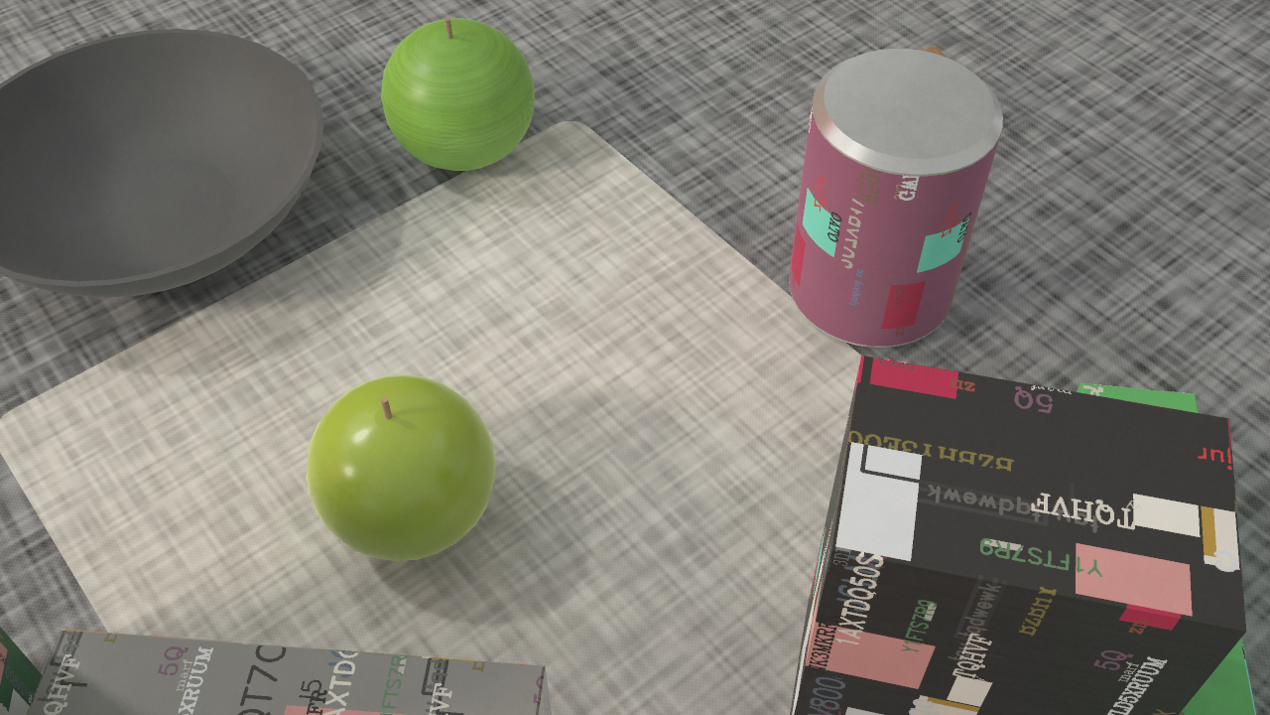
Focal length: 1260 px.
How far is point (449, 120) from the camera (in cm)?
57.8
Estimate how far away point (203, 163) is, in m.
0.62
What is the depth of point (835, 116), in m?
0.48
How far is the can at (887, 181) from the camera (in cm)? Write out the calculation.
Physical size ≈ 12.6 cm
Edge pixels: (842, 341), (925, 51)
Apparent size = √((925 − 842)² + (341 − 51)²) = 302 px
Depth = focal length × physical size ÷ apparent size = 1260 × 12.6 ÷ 302 = 52.6 cm
